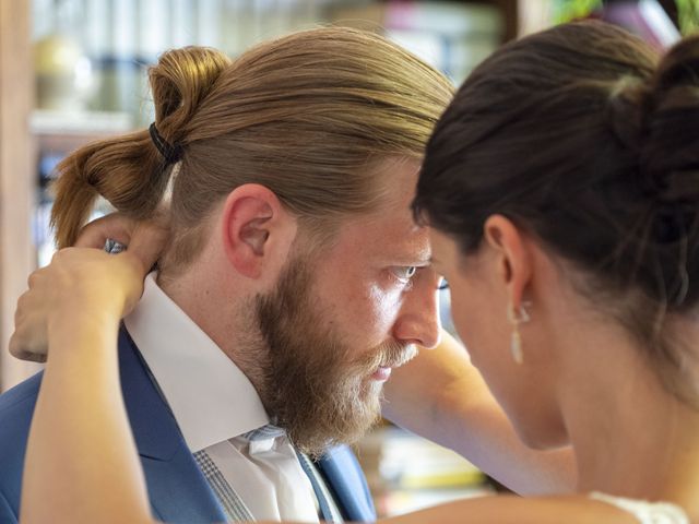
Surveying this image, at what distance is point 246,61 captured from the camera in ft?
4.80

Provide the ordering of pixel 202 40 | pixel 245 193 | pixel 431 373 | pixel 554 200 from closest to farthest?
1. pixel 554 200
2. pixel 245 193
3. pixel 431 373
4. pixel 202 40

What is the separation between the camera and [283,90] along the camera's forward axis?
4.61 ft

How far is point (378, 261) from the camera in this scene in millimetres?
1442

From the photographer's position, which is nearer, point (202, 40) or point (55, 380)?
point (55, 380)

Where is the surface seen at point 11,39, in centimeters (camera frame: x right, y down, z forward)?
(-82, -54, 267)

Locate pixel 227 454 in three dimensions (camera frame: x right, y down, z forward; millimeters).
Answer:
(-154, 244, 1393)

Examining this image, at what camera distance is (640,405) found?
99 cm

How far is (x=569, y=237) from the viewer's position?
37.9 inches

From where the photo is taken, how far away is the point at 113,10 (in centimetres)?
320

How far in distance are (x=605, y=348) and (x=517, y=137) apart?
0.68 ft

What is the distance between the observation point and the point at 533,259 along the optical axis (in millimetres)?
990

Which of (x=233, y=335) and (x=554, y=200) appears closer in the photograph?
(x=554, y=200)

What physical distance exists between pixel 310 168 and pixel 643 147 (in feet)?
1.84

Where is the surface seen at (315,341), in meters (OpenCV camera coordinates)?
(-0.05, 0.11, 1.48)

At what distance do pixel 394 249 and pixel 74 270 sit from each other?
41 cm

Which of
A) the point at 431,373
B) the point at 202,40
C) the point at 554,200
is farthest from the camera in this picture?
the point at 202,40

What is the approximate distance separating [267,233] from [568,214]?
557 millimetres

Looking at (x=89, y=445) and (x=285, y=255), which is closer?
(x=89, y=445)

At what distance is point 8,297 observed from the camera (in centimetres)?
269

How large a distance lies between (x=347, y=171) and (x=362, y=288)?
0.16 m

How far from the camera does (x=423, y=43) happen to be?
132 inches

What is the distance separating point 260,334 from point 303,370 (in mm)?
79
